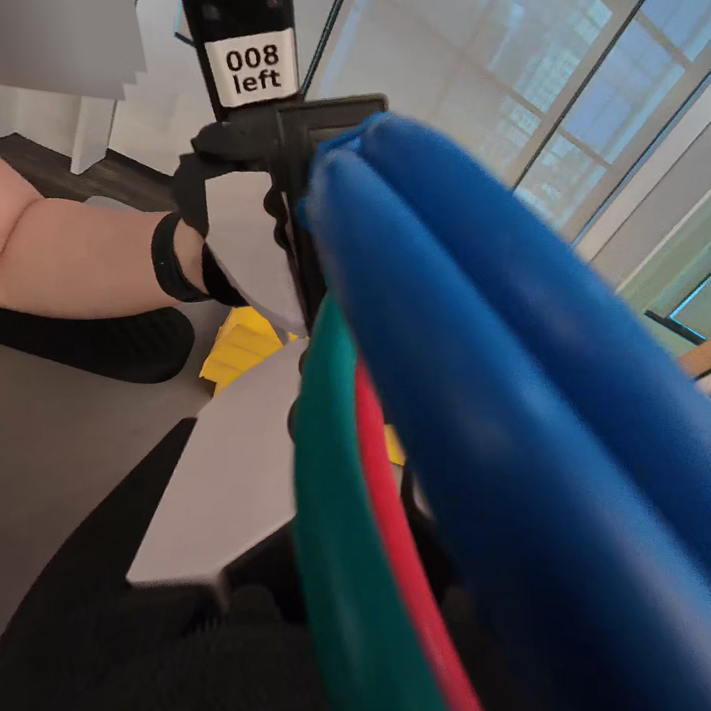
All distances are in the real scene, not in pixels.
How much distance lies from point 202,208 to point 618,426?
16.2 cm

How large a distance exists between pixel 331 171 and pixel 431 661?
5.7cm

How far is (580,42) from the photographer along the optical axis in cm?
254.5

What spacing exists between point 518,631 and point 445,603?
0.107 feet

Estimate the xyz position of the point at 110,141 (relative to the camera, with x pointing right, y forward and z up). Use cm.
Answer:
(-139.6, 247.8, 121.9)

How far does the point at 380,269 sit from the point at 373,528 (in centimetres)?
2.5

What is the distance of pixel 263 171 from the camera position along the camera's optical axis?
6.78 inches

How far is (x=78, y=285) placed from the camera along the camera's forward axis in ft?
1.053

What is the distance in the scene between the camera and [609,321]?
0.104 ft

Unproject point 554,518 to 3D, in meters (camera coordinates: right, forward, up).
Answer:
(0.013, 0.028, -0.011)

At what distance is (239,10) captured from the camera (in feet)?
0.581

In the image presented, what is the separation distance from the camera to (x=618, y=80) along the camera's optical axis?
105.42 inches

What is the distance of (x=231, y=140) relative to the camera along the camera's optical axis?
19.0 cm

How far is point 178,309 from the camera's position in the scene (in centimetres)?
50.8

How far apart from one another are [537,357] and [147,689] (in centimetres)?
5.5

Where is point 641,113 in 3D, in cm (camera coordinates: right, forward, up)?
(192.5, 280.6, 161.2)

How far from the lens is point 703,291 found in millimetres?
3741
